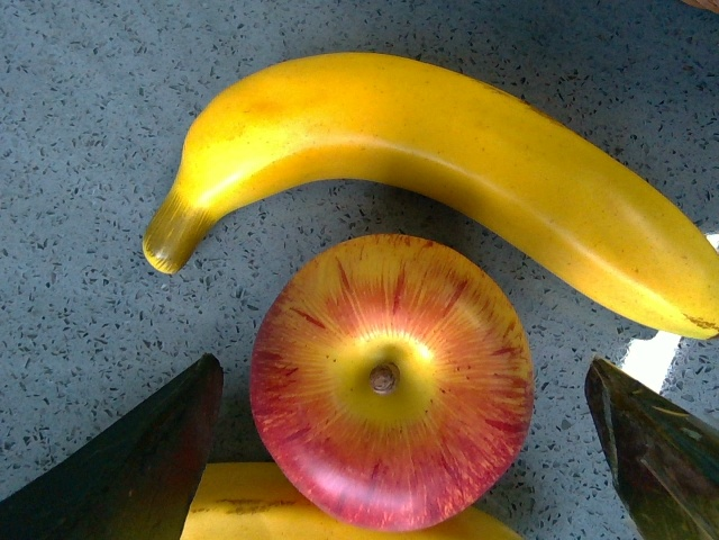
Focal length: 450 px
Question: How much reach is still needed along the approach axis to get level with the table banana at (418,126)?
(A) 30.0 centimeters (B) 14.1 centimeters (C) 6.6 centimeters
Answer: C

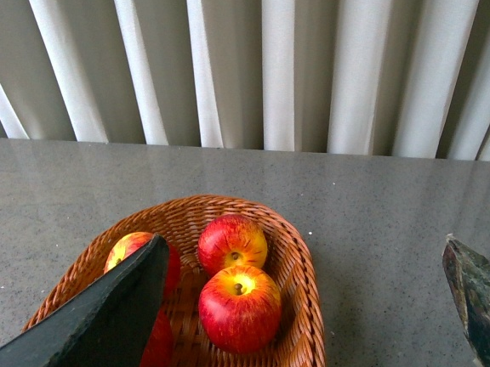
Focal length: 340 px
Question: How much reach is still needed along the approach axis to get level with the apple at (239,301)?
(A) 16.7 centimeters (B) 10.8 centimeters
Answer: B

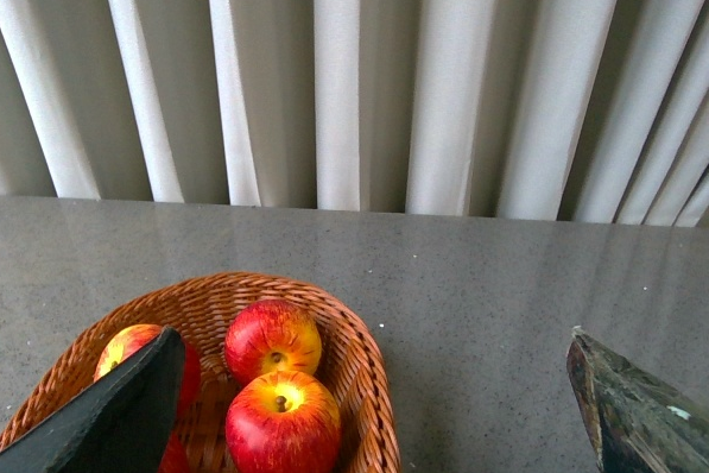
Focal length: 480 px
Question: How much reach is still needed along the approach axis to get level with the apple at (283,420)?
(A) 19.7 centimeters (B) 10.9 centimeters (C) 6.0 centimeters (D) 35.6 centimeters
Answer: B

